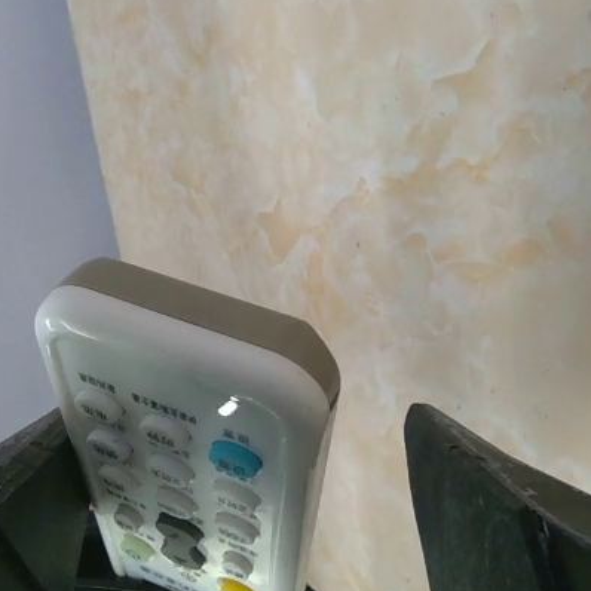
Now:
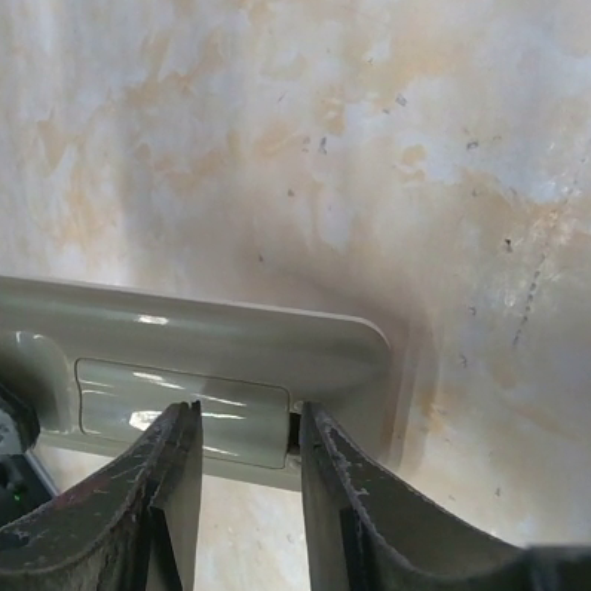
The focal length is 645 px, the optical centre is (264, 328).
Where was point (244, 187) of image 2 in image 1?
[579, 277]
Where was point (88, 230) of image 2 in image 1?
[333, 319]
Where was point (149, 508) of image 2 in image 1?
on the gripper
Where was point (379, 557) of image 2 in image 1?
on the gripper
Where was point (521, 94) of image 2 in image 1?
out of view
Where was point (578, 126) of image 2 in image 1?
out of view
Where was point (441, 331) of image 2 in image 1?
out of view
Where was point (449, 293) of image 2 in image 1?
out of view
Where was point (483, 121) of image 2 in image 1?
out of view
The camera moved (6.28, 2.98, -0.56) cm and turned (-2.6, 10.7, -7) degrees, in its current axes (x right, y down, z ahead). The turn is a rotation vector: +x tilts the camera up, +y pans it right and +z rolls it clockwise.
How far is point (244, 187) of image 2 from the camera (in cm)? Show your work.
In image 1: (579, 277)
Lens distortion: small
Without the rotation = (579, 277) rotated by (2.6, -10.7, 7) degrees = (447, 281)
Shift in x = 447 - 244 = 203 px
Pixels from centre = 447 - 264 = 183 px
Depth = (focal length * move right - pixels from centre * move ahead) / shift = (645 * 6.28 - 183 * (-0.56)) / 203 = (4050.6 - (-102.48)) / 203 = 4153.08 / 203 = 20.5 cm
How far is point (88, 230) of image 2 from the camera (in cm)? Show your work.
In image 1: (333, 319)
Lens distortion: small
Without the rotation = (333, 319) rotated by (2.6, -10.7, 7) degrees = (215, 291)
Shift in x = 215 - 88 = 127 px
Pixels from centre = 215 - 264 = -49 px
Depth = (focal length * move right - pixels from centre * move ahead) / shift = (645 * 6.28 - (-49) * (-0.56)) / 127 = (4050.6 - 27.44) / 127 = 4023.16 / 127 = 31.7 cm
